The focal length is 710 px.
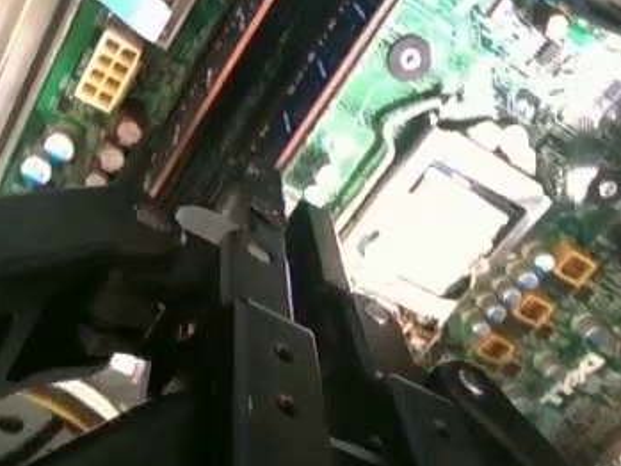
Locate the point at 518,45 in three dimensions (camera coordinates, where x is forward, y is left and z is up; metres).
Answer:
(0.192, -0.055, 0.050)

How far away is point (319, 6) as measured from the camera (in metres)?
0.176

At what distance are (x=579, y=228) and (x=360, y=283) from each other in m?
0.069

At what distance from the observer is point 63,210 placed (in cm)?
9.8

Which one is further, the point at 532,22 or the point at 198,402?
the point at 532,22

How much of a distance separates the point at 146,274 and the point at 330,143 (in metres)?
0.104

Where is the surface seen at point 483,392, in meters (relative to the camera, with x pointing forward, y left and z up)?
(0.116, -0.028, -0.026)

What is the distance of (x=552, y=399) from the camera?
0.260 meters

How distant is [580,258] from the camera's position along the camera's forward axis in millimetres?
221

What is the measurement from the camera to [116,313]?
0.340 feet

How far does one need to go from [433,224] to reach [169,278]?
0.118 metres

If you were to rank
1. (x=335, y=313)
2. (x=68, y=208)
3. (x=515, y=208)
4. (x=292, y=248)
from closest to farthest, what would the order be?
(x=68, y=208) < (x=335, y=313) < (x=292, y=248) < (x=515, y=208)

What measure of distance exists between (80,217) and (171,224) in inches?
0.72

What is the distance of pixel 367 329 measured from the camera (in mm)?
118

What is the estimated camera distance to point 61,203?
0.327 ft

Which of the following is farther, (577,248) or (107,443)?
(577,248)

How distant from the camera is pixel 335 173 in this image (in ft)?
0.672

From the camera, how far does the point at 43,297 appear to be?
3.53 inches

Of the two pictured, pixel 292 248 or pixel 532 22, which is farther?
pixel 532 22

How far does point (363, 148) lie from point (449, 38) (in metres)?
0.037

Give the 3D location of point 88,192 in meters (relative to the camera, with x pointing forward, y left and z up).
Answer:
(0.106, 0.034, 0.006)

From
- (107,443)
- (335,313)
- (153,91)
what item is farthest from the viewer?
(153,91)

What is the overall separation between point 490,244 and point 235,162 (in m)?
0.082
